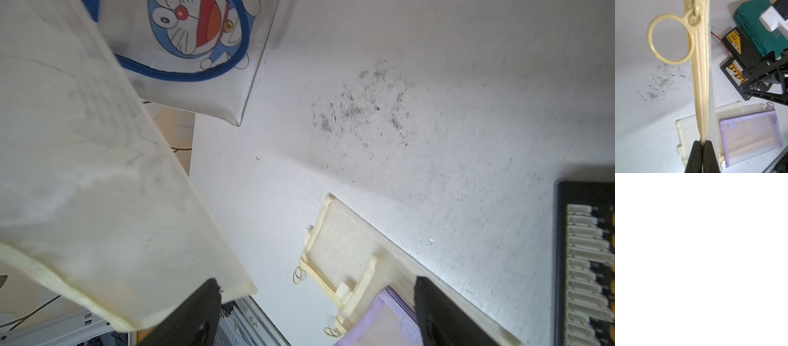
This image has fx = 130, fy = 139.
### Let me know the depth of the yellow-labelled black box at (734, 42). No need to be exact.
18 in.

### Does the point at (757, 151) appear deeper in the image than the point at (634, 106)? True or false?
True.

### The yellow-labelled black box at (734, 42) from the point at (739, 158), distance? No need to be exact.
14 in.

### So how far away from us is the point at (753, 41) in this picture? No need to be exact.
19 in.

